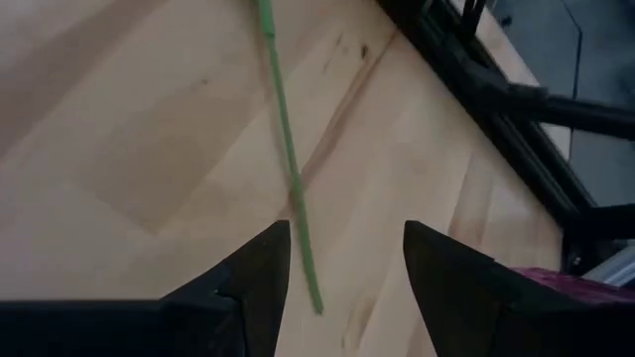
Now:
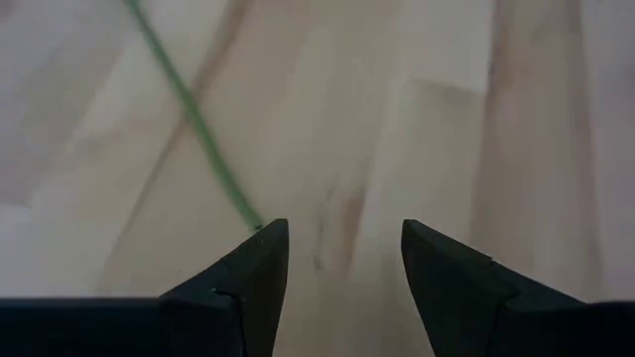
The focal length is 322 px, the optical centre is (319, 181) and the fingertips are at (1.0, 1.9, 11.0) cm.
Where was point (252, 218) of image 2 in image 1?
[317, 303]
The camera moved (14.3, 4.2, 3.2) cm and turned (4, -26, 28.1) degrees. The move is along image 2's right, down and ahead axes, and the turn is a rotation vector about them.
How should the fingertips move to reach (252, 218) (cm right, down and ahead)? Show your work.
In image 1: (317, 303)
Lens distortion: small
With the camera's turn undone = (317, 303) rotated by (-4, 26, -28.1) degrees = (550, 294)
Shift in x = 550 - 252 = 298 px
Pixels from centre = 550 - 319 = 231 px
Depth = (focal length · move right - pixels from centre · move ahead) / shift = (322 · 14.3 - 231 · 3.2) / 298 = (4604.6 - 739.2) / 298 = 3865.4 / 298 = 13.0 cm
Right of the camera = (x - centre x) · depth / focal length = (252 - 319) · 13.0 / 322 = -2.7 cm
Down from the camera = (y - centre y) · depth / focal length = (218 - 181) · 13.0 / 322 = 1.5 cm
Offset = (right, down, depth) - fingertips = (-2.7, 1.5, 13.0) - (1.0, 1.9, 11.0) = (-3.7, -0.4, 2.0) cm
Between the fingers? no
